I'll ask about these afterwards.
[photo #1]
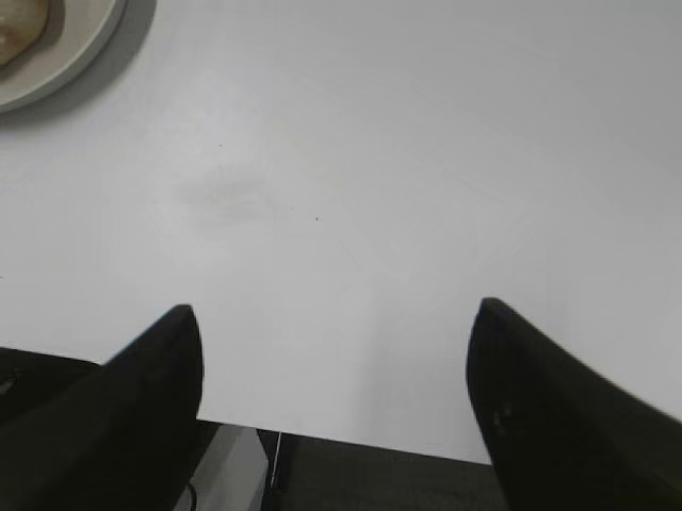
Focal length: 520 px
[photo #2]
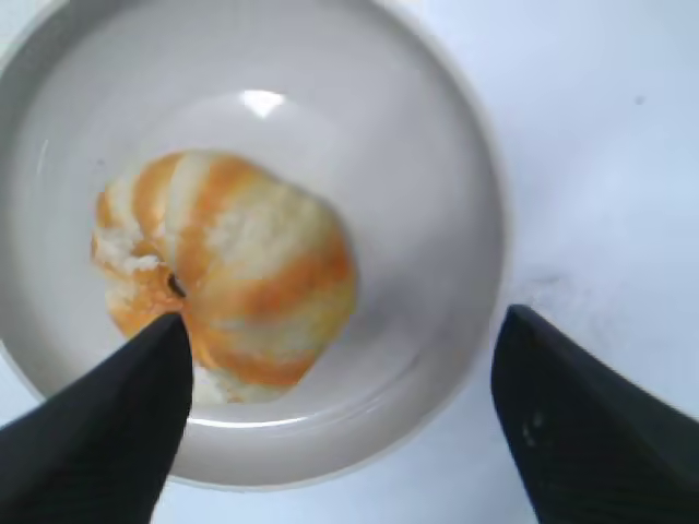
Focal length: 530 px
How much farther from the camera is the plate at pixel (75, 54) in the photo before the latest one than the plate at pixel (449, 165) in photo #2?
88 millimeters.
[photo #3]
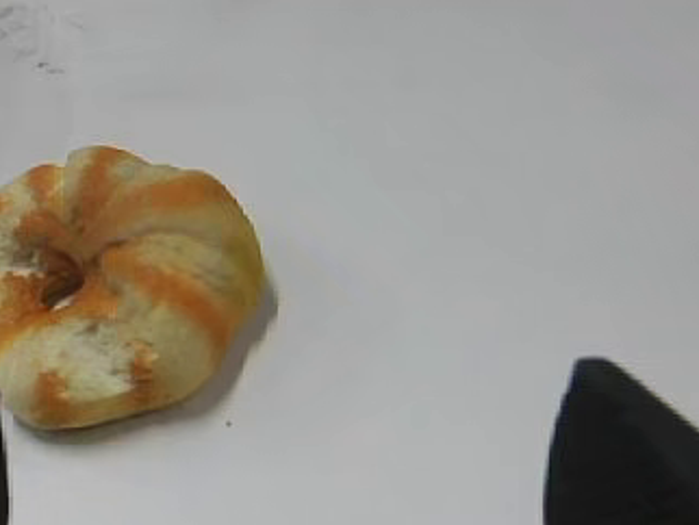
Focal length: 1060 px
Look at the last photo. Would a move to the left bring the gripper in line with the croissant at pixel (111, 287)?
Yes.
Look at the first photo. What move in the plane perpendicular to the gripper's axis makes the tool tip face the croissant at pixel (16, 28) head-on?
188 millimeters left / 56 millimeters up.
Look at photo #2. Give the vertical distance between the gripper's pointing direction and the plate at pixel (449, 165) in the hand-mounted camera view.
13 millimeters up.
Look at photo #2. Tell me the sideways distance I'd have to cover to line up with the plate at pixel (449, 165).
43 millimeters right.
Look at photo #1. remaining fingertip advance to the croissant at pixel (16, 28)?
~244 millimeters.
